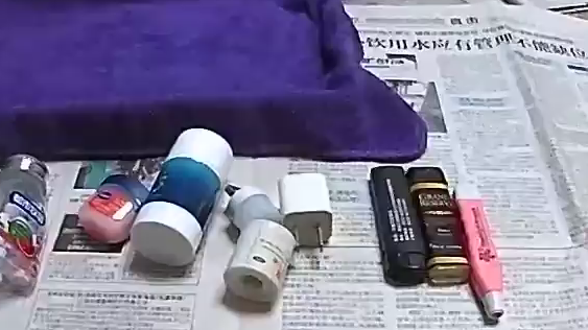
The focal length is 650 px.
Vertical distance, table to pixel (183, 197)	3.0 centimetres
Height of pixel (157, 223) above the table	3.2 centimetres
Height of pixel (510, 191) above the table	0.0 centimetres
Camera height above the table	26.3 centimetres
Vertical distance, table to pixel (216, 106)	3.2 centimetres
